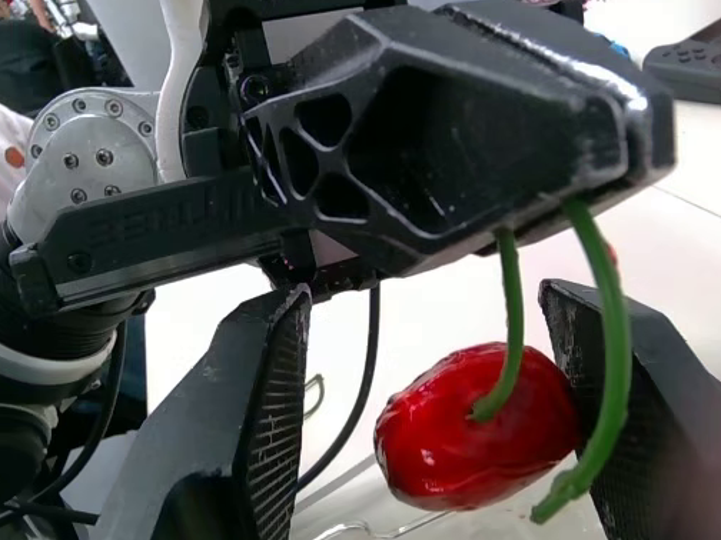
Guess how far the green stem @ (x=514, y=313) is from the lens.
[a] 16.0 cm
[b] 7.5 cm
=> [b] 7.5 cm
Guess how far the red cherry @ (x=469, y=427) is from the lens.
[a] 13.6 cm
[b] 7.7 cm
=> [b] 7.7 cm
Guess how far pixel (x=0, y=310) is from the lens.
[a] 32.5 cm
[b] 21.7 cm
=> [b] 21.7 cm
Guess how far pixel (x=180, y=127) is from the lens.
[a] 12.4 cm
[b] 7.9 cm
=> [a] 12.4 cm
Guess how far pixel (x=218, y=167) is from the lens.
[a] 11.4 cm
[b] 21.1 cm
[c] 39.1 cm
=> [a] 11.4 cm
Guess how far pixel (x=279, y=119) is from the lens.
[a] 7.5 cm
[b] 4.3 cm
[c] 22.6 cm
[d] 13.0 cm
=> [a] 7.5 cm
